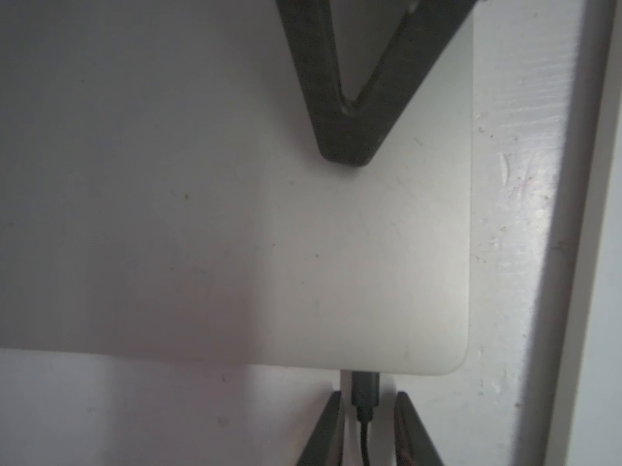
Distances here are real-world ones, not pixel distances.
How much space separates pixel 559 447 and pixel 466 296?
2.21 inches

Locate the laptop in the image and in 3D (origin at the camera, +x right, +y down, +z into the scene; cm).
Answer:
(245, 242), at (-2.4, 0.4, 10.4)

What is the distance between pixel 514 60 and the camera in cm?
8.6

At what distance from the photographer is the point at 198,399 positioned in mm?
112

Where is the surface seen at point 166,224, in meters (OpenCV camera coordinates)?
(-0.054, -0.003, 0.112)

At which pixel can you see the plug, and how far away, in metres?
[363,383], 0.091 metres

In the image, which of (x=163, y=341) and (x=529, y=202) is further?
(x=163, y=341)

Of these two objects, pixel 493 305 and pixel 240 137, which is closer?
pixel 493 305

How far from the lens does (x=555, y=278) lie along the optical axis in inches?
3.13

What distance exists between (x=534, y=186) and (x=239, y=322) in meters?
0.119

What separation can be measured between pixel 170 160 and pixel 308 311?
0.250ft

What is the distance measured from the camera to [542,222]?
0.081 m

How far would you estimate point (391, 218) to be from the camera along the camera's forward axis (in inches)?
3.56

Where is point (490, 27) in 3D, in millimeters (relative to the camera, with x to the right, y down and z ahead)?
(65, -70, 89)

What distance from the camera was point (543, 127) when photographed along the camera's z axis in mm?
83

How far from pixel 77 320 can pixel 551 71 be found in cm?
20.5

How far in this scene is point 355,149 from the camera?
0.077 metres

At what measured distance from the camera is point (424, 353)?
87 mm
